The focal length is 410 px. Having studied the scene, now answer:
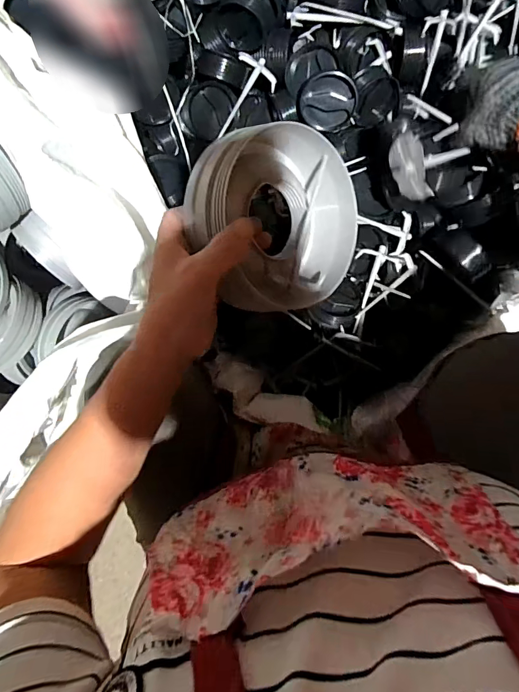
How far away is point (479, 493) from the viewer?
304mm

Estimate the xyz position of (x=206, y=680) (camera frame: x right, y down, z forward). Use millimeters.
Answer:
(-25, 140, 205)

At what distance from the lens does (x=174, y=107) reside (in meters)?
0.460

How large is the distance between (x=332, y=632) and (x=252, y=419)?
334 millimetres

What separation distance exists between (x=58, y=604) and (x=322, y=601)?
0.525 ft

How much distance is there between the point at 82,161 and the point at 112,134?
0.060m

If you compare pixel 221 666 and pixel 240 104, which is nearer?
pixel 221 666

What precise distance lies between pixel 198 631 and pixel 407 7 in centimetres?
62.0

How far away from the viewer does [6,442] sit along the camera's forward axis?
417 mm

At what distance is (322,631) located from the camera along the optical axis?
0.225 m

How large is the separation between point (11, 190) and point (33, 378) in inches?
10.08

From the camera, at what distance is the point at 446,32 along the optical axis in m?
0.483

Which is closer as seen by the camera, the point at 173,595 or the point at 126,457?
the point at 173,595

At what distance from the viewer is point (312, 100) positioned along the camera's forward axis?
45.6cm

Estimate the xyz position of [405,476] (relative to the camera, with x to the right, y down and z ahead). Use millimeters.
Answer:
(101, 86, 326)

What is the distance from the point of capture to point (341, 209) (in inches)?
15.12

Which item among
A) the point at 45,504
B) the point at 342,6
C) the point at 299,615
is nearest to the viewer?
the point at 299,615

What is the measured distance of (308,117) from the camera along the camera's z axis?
18.82 inches

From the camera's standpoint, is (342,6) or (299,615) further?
(342,6)

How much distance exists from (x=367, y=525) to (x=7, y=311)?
0.604 m

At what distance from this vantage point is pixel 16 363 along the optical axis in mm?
637

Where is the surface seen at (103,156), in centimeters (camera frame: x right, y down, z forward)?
(-18.6, -22.7, 43.7)

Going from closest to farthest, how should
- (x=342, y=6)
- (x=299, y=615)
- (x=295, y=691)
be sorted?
(x=295, y=691) → (x=299, y=615) → (x=342, y=6)
